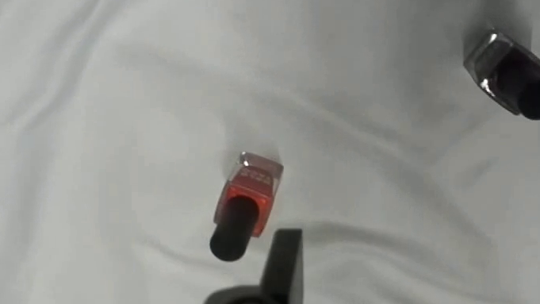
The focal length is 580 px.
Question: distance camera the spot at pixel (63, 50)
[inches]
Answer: about 13.2 in

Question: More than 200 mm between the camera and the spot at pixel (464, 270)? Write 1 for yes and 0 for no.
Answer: 1

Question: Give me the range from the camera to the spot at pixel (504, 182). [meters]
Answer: about 0.325 m

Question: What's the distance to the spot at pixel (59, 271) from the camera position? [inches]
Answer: about 15.3 in

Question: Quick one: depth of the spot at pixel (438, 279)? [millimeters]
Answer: about 350 mm

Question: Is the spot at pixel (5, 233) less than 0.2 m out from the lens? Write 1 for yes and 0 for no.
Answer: 0

